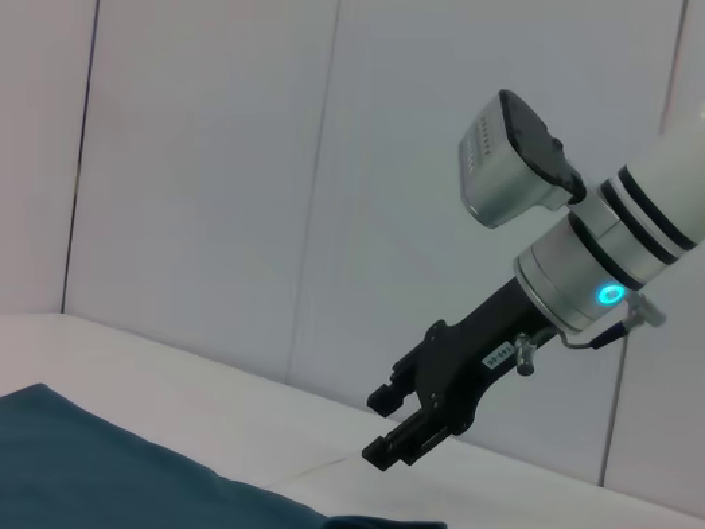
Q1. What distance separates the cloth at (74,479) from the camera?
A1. 59.9 centimeters

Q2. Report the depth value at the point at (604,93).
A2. 80.3 centimeters

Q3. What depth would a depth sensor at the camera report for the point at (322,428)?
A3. 83.5 centimeters

